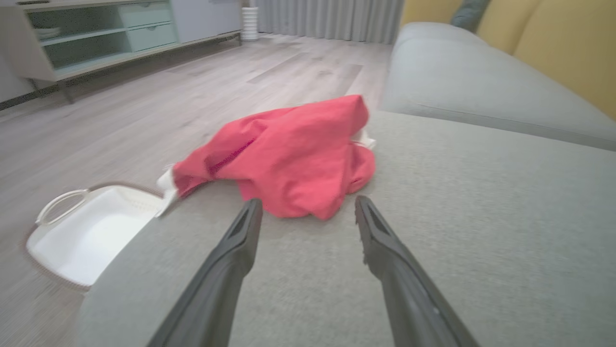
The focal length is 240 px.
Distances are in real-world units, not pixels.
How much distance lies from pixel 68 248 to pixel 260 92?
1288 millimetres

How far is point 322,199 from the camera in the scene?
0.205 meters

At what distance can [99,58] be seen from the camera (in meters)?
1.475

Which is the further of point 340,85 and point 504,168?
point 340,85

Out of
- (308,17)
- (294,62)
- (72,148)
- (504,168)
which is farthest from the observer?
(308,17)

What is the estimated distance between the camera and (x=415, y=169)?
27.0cm

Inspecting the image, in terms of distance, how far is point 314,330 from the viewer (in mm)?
153

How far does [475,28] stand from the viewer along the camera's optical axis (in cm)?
184.5

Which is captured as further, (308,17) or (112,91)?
(308,17)

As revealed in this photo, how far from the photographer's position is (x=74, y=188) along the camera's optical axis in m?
0.786

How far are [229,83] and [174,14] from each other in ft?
2.721

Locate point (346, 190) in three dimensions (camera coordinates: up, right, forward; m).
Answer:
(-0.006, 0.038, 0.229)

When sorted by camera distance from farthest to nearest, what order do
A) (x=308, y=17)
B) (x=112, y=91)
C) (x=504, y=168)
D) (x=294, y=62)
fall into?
(x=308, y=17) > (x=294, y=62) > (x=112, y=91) > (x=504, y=168)

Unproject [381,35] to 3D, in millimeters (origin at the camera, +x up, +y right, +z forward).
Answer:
(2030, 1011, 3189)

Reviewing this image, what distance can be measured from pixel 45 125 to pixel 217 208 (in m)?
1.567

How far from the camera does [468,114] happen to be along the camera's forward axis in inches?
21.08

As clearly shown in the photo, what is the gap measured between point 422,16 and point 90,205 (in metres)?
2.845

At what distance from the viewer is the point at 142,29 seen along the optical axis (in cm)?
162.5

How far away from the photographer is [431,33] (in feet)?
4.626

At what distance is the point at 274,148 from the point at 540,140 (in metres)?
0.415

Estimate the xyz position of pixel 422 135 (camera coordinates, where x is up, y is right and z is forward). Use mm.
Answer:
(71, 168, 342)

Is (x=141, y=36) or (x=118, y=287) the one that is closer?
(x=118, y=287)

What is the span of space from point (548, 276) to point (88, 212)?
0.805m
